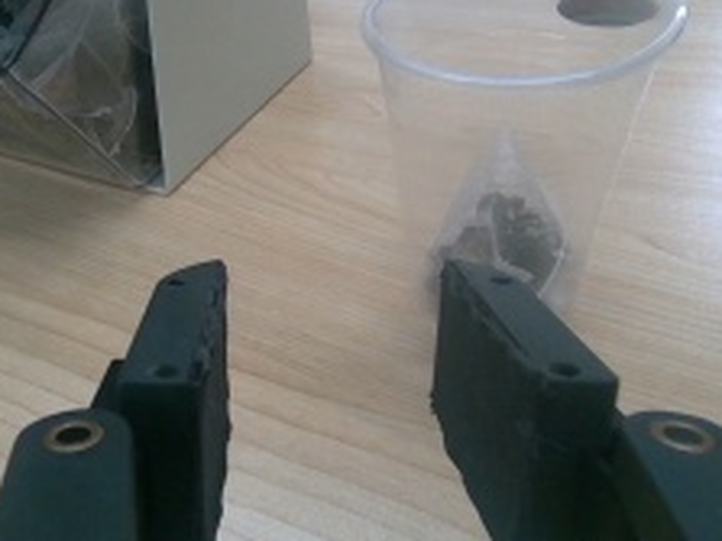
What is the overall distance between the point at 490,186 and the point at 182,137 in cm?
15.4

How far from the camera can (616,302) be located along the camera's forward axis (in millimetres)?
226

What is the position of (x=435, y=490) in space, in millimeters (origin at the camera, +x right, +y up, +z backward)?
(18, -56, -181)

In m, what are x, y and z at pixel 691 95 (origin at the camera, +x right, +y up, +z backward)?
(0.136, 0.073, -0.311)

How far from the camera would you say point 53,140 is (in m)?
0.26

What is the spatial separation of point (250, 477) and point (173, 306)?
109 mm

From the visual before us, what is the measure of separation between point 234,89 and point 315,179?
2.40 inches

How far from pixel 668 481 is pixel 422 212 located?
0.421ft

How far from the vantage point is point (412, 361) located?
0.21 meters

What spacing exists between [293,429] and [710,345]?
12.1 cm

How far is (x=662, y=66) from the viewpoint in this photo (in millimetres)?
332

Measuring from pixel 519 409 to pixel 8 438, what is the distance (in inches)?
6.81

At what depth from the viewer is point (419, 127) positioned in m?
0.17

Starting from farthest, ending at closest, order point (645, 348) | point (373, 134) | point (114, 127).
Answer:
point (373, 134)
point (114, 127)
point (645, 348)

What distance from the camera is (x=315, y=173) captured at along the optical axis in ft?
0.95

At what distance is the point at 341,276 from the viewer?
0.793 feet

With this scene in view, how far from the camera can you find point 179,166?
0.927 feet

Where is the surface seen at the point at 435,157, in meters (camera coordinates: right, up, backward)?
(0.017, 0.027, -0.171)

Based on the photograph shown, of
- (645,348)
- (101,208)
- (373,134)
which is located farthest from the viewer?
(373,134)

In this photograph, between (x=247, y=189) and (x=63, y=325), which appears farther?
(x=247, y=189)

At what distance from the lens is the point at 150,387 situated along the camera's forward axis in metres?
0.07

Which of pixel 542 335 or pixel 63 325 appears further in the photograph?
pixel 63 325

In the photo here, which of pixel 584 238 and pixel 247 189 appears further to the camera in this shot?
pixel 247 189
